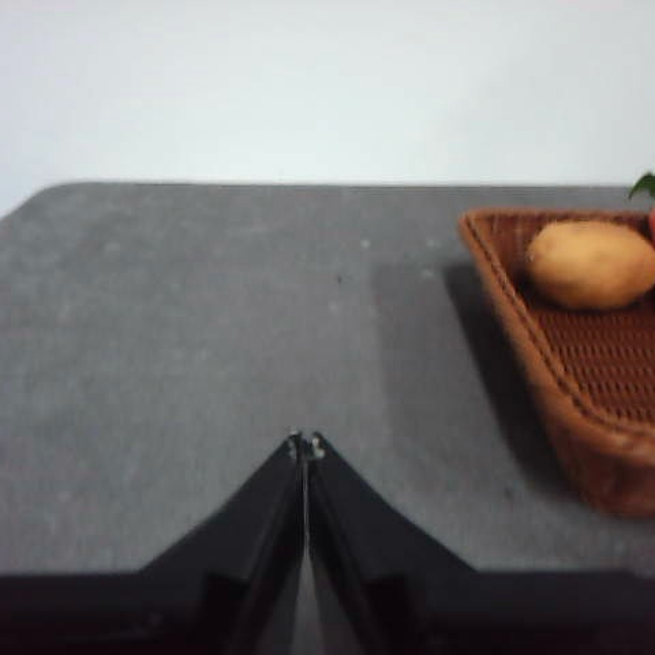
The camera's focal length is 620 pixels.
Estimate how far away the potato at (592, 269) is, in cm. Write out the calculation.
Actual span ≈ 6.2 cm
Endpoints: (592, 220), (592, 309)
Span in the image = 309 - 220 = 89 px
Distance = focal length × actual span / span in the image = 620 × 6.2 / 89 = 43.2 cm
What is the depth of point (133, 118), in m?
0.694
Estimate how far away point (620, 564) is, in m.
0.262
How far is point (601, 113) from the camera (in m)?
0.691
